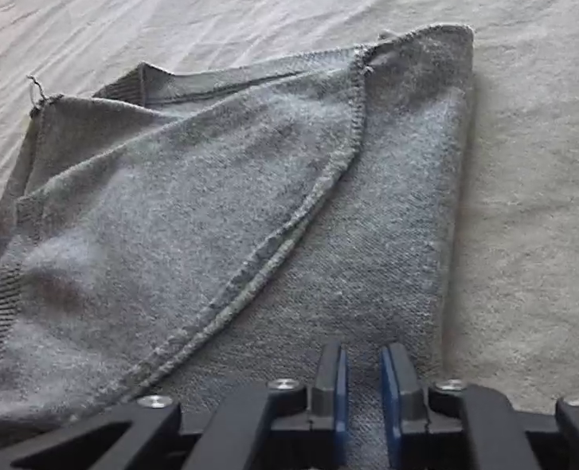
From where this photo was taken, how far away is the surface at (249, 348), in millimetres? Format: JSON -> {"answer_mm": 181}
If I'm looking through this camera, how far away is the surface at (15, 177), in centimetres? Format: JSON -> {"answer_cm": 31.9}
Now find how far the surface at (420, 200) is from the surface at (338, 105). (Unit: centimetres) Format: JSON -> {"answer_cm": 7.3}
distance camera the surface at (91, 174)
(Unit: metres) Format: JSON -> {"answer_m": 0.277}
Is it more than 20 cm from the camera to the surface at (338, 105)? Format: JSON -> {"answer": true}
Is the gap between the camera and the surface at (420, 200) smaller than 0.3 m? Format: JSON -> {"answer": true}
